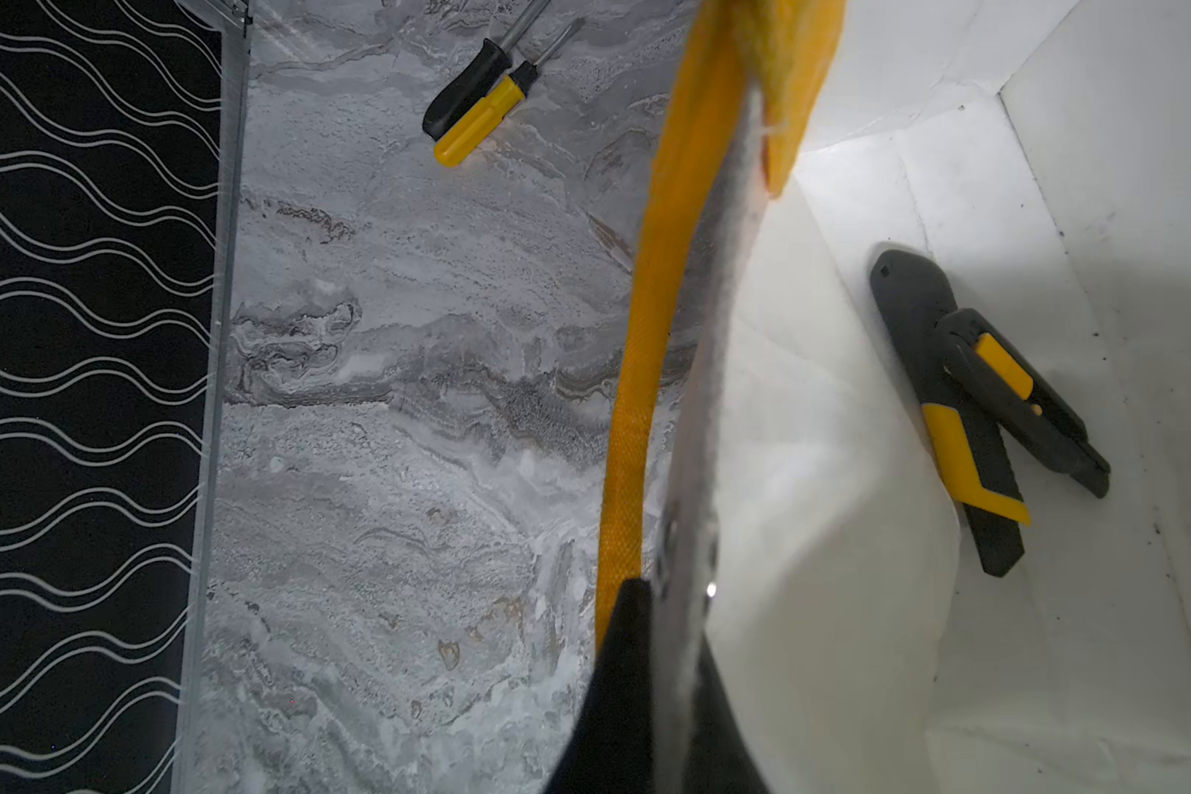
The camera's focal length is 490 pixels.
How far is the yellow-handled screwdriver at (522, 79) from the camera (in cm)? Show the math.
Real span ≈ 14.0 cm
Edge pixels: (438, 161), (582, 21)
Span in the image = √((582 − 438)² + (161 − 21)²) = 201 px
Depth = focal length × real span ÷ span in the image = 490 × 14.0 ÷ 201 = 34.1 cm
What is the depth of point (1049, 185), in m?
0.261
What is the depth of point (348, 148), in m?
0.377
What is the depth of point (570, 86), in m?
0.348
